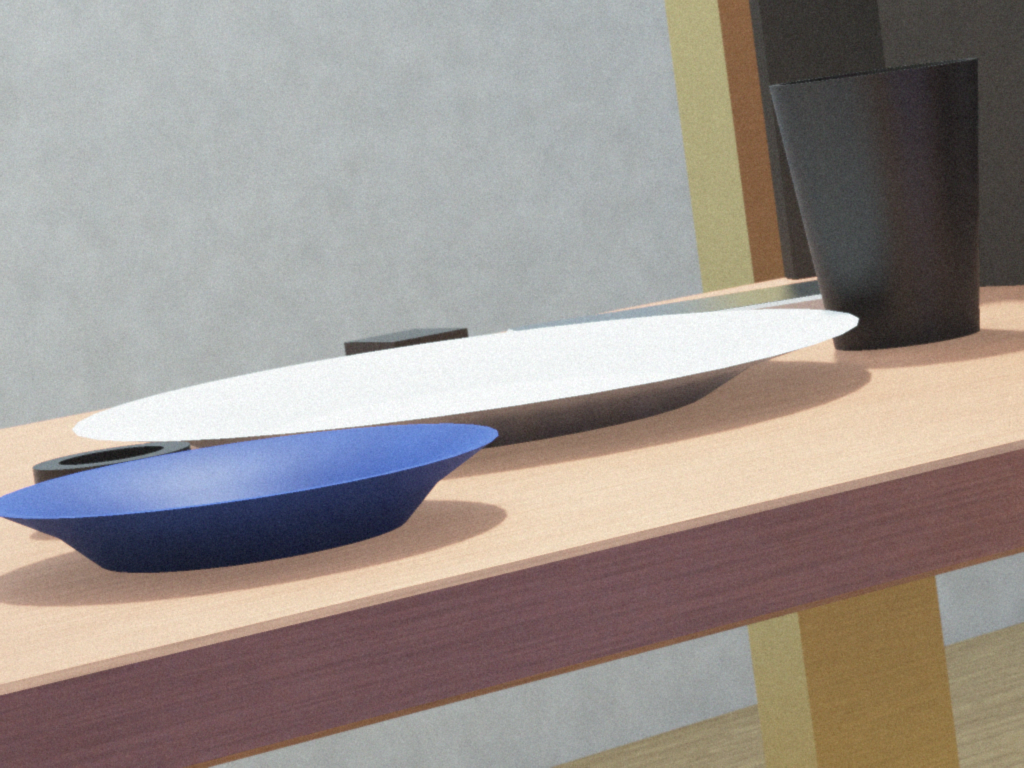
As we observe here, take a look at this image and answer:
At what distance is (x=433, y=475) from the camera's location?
875mm

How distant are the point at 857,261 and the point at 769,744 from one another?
1.48 metres

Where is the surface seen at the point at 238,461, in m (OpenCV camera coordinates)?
(-0.079, 0.022, 0.966)

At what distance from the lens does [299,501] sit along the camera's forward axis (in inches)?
33.31

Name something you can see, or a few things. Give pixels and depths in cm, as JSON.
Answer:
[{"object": "cup", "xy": [890, 197], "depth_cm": 116.9}]

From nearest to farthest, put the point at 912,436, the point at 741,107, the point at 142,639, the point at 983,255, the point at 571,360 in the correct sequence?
the point at 142,639 → the point at 912,436 → the point at 571,360 → the point at 983,255 → the point at 741,107

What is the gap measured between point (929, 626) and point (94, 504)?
1760 millimetres

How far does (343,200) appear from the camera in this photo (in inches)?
188.84

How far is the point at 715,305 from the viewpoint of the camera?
53.82 inches

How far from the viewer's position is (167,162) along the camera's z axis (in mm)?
4616

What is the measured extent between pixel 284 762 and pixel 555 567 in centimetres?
395.9

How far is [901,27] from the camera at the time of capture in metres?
1.39

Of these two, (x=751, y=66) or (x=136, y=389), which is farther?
(x=136, y=389)

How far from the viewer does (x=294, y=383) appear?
1.22m

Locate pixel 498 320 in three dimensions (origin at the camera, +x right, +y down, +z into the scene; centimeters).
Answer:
(-2.0, -9.4, 496.7)

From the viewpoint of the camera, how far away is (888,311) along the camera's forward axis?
1.18 meters

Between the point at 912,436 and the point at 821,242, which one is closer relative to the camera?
the point at 912,436

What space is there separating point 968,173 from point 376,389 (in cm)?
22.6
